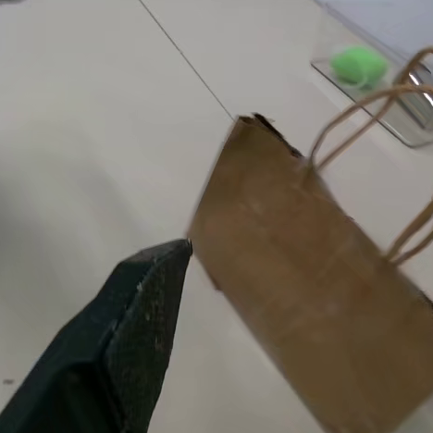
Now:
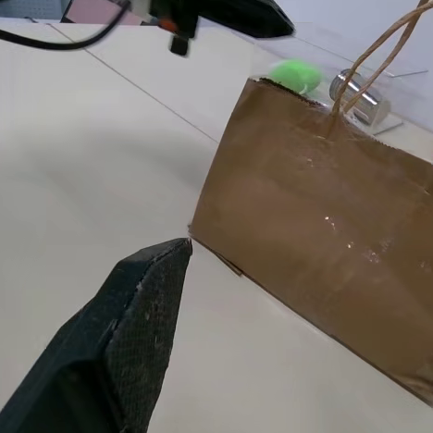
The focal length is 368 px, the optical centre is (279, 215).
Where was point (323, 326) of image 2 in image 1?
[275, 356]
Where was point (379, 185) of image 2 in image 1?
[337, 250]
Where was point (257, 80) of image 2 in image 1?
[252, 116]
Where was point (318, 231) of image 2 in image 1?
[281, 274]
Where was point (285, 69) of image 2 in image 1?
[345, 58]
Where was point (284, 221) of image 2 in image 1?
[255, 255]
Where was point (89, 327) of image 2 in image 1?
on the gripper
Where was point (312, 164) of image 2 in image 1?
[285, 209]
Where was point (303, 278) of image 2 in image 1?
[264, 309]
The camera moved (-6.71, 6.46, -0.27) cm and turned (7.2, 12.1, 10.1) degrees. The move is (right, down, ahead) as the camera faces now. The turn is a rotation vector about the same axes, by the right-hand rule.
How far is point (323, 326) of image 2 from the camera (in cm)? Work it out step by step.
Match in image 1: (275, 356)
Lens distortion: small
Without the rotation = (275, 356) rotated by (-7.2, -12.1, -10.1) degrees = (225, 421)
Disparity in x = 225 − 323 = -98 px
Pixels from centre = 225 − 279 = -54 px
Depth = (focal length × move right − pixels from centre × move ahead) / disparity = (368 × (-6.71) − (-54) × (-0.27)) / (-98) = (-2469.28 − 14.58) / (-98) = -2483.86 / (-98) = 25.3 cm
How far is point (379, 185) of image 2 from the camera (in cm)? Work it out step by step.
Match in image 1: (337, 250)
Lens distortion: small
Without the rotation = (337, 250) rotated by (-7.2, -12.1, -10.1) degrees = (269, 293)
Disparity in x = 269 − 379 = -110 px
Pixels from centre = 269 − 279 = -10 px
Depth = (focal length × move right − pixels from centre × move ahead) / disparity = (368 × (-6.71) − (-10) × (-0.27)) / (-110) = (-2469.28 − 2.7) / (-110) = -2471.98 / (-110) = 22.5 cm
